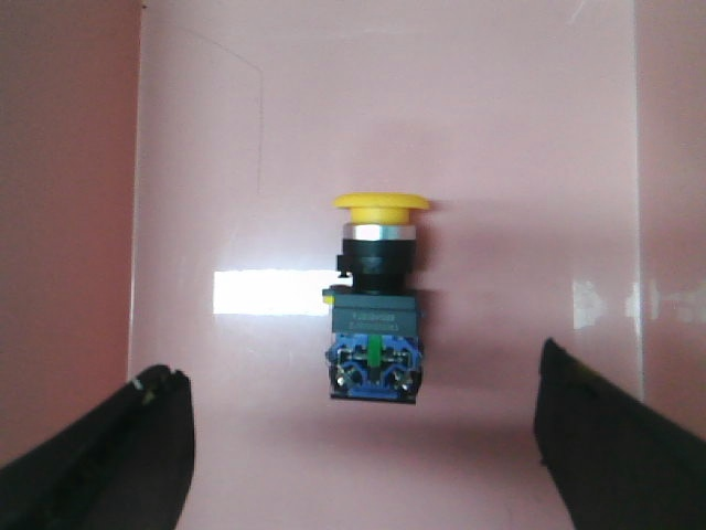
The spot at (632,358) sits 0.220 metres from the camera.
The spot at (309,173) sits 0.240 metres from the camera.
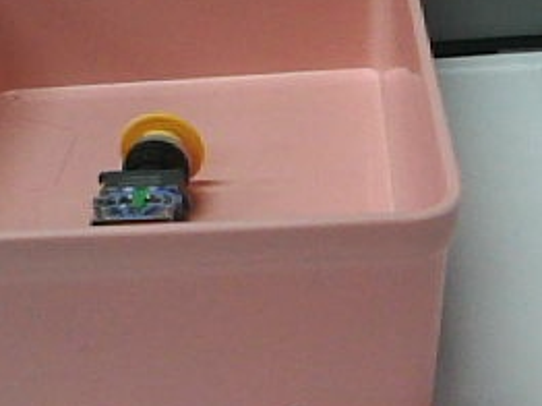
The spot at (77,367) sits 0.291 metres from the camera.
The spot at (251,168) sits 0.486 metres from the camera.
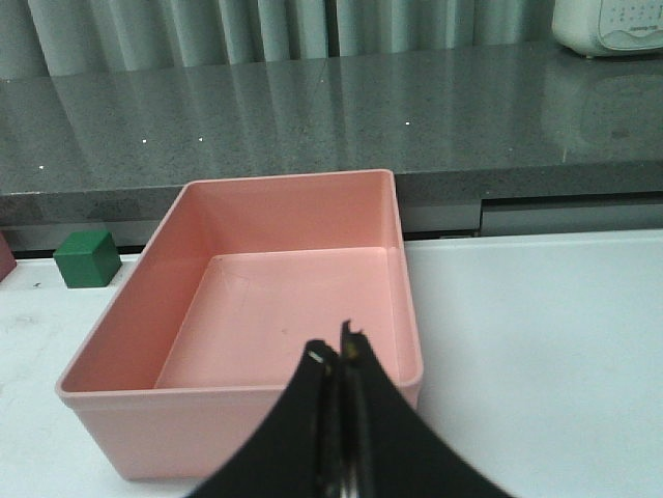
The spot at (32,80) sits 1.129 metres from the camera.
The spot at (95,148) sits 0.733 metres from the camera.
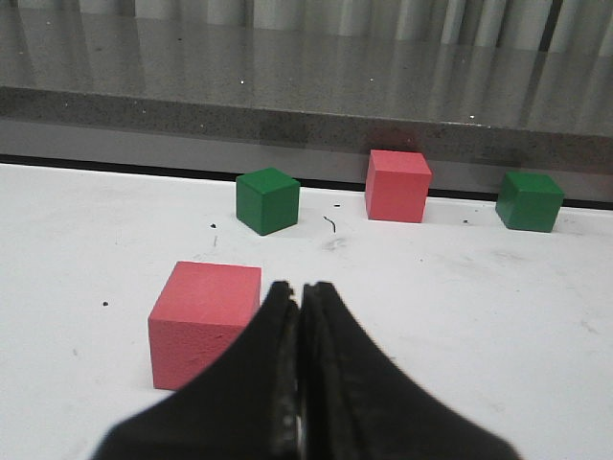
The spot at (124,124) sits 0.557 metres from the camera.
The spot at (540,420) sits 0.304 metres from the camera.
